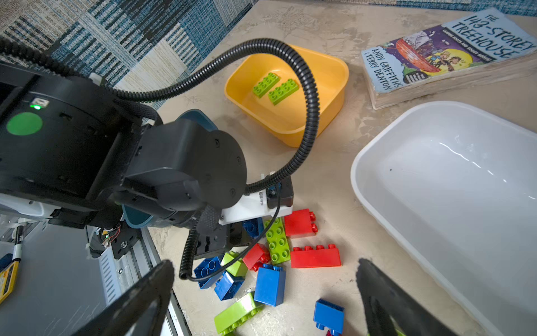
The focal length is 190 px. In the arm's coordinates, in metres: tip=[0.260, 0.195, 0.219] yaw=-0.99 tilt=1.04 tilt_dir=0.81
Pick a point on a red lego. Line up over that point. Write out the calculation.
Red lego: at (306, 258)
Where the gripper would land: (320, 282)
Gap right in the picture: about -0.011 m
Gap up in the picture: about 0.027 m
Picture right, in the arm's axes = (cos(yaw), sin(yaw)) = (cos(-0.99), sin(-0.99)) = (0.549, -0.836)
Picture up, in the arm's axes = (-sin(yaw), cos(yaw)) = (0.836, 0.549)
Move = gap right * picture right + gap up * picture up = -0.011 * (0.549, -0.836) + 0.027 * (0.836, 0.549) = (0.017, 0.024) m
New position = tip + move = (0.260, 0.195) + (0.017, 0.024) = (0.277, 0.219) m
Distance to move = sqrt(0.017^2 + 0.024^2) = 0.029 m
Lined up to begin with (within 0.02 m)? 0.029 >= 0.02, so no
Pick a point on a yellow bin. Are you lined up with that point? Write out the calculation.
Yellow bin: at (282, 118)
Where the gripper would land: (320, 282)
Gap right in the picture: about -0.041 m
Gap up in the picture: about 0.290 m
Picture right, in the arm's axes = (cos(yaw), sin(yaw)) = (cos(-0.99), sin(-0.99)) = (0.549, -0.836)
Picture up, in the arm's axes = (-sin(yaw), cos(yaw)) = (0.836, 0.549)
Move = gap right * picture right + gap up * picture up = -0.041 * (0.549, -0.836) + 0.290 * (0.836, 0.549) = (0.220, 0.193) m
New position = tip + move = (0.260, 0.195) + (0.220, 0.193) = (0.480, 0.388) m
Distance to move = sqrt(0.220^2 + 0.193^2) = 0.293 m
Lined up (within 0.02 m)? 0.293 >= 0.02, so no
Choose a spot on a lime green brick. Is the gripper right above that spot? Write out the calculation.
Lime green brick: at (271, 79)
Where the gripper would land: (320, 282)
Gap right in the picture: about -0.060 m
Gap up in the picture: about 0.402 m
Picture right, in the arm's axes = (cos(yaw), sin(yaw)) = (cos(-0.99), sin(-0.99)) = (0.549, -0.836)
Picture up, in the arm's axes = (-sin(yaw), cos(yaw)) = (0.836, 0.549)
Move = gap right * picture right + gap up * picture up = -0.060 * (0.549, -0.836) + 0.402 * (0.836, 0.549) = (0.303, 0.271) m
New position = tip + move = (0.260, 0.195) + (0.303, 0.271) = (0.563, 0.466) m
Distance to move = sqrt(0.303^2 + 0.271^2) = 0.407 m
Lined up (within 0.02 m)? 0.407 >= 0.02, so no
